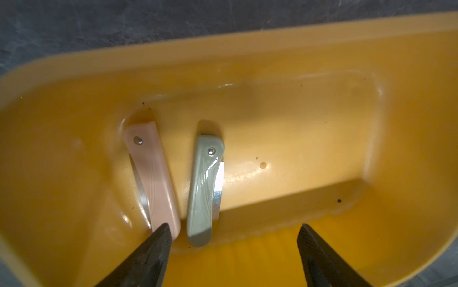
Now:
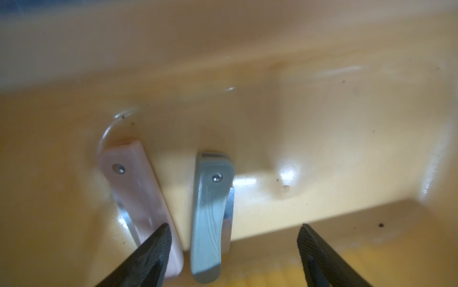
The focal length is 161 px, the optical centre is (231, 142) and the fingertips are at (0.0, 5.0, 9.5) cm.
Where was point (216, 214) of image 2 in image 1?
[209, 182]
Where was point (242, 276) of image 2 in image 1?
[229, 242]
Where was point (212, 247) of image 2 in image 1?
[205, 212]
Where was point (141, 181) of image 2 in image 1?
[153, 152]
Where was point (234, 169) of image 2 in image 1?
[224, 146]
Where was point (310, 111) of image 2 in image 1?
[279, 105]
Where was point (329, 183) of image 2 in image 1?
[296, 163]
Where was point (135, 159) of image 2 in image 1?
[150, 135]
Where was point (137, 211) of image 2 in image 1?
[148, 177]
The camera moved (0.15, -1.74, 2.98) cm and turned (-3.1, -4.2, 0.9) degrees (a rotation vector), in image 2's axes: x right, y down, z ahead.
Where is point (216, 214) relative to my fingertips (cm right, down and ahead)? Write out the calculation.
In image 1: (209, 182)
Lens distortion: small
Without the rotation = (209, 182) rotated by (3.1, 4.2, -0.9) degrees = (222, 173)
Shift in y = 173 − 214 = -41 px
Pixels from centre = 173 − 142 = 31 px
Depth = (focal length × move down − pixels from centre × move ahead) ÷ shift = (161 × (-1.74) − 31 × 2.98) ÷ (-41) = (-280.14 − 92.38) ÷ (-41) = -372.52 ÷ (-41) = 9.1 cm
Right of the camera ≈ -0.9 cm
Down from the camera ≈ 3.8 cm
Offset = (right, down, depth) − fingertips = (-0.9, 3.8, 9.1) − (0.0, 5.0, 9.5) = (-0.9, -1.2, -0.4) cm
Between the fingers? maybe
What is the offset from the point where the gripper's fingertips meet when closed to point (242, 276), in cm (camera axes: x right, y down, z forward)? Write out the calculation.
In image 1: (229, 242)
Lens distortion: small
Without the rotation = (229, 242) rotated by (3.1, 4.2, -0.9) degrees = (242, 230)
Shift in y = 230 − 276 = -46 px
Pixels from centre = 230 − 142 = 88 px
Depth = (focal length × move down − pixels from centre × move ahead) ÷ shift = (161 × (-1.74) − 88 × 2.98) ÷ (-46) = (-280.14 − 262.24) ÷ (-46) = -542.38 ÷ (-46) = 11.8 cm
Right of the camera ≈ 0.8 cm
Down from the camera ≈ 9.3 cm
Offset = (right, down, depth) − fingertips = (0.8, 9.3, 11.8) − (0.0, 5.0, 9.5) = (0.8, 4.3, 2.3) cm
Between the fingers? no
